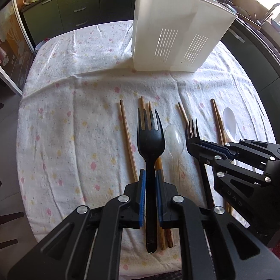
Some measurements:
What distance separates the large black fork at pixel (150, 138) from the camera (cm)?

12.3

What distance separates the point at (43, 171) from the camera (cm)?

15.9

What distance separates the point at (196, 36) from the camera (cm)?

13.9

